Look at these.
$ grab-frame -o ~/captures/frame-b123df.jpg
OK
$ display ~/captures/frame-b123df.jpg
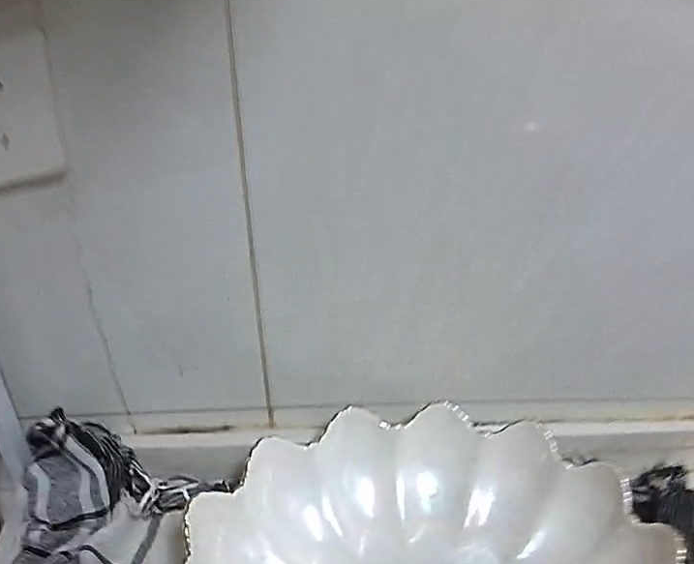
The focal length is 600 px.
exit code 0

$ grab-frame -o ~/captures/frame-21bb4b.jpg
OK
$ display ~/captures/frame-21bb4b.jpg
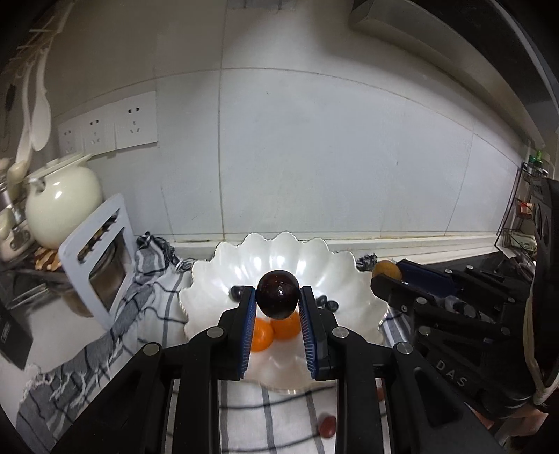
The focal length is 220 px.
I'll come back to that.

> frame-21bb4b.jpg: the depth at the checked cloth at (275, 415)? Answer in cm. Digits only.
19
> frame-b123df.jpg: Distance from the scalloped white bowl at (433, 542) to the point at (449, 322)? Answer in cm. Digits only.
14
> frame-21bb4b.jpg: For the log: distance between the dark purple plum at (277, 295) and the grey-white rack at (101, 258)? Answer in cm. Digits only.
32
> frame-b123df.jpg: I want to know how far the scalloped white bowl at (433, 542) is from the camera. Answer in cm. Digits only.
35
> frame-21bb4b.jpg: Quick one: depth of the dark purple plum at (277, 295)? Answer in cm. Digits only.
11
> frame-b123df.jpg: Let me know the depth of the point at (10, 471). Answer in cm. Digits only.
36
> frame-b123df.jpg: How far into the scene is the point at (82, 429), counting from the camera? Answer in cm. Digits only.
37
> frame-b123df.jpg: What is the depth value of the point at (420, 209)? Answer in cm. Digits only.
35
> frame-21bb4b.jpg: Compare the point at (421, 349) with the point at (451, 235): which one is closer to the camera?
point at (421, 349)
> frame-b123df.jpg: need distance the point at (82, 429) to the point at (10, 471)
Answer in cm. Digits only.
6
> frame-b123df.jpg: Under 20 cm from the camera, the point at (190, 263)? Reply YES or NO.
NO
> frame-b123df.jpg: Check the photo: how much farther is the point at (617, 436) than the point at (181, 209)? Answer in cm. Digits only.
6
